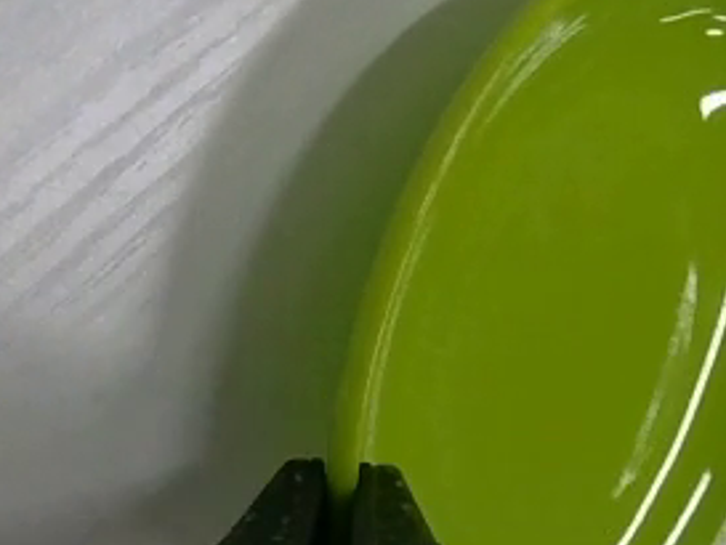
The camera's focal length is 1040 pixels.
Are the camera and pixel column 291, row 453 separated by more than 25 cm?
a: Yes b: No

b

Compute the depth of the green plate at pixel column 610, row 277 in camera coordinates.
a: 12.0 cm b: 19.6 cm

b

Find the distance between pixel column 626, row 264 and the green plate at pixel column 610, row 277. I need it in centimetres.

0.5 cm.

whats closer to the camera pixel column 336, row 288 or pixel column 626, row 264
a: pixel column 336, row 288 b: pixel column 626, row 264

a

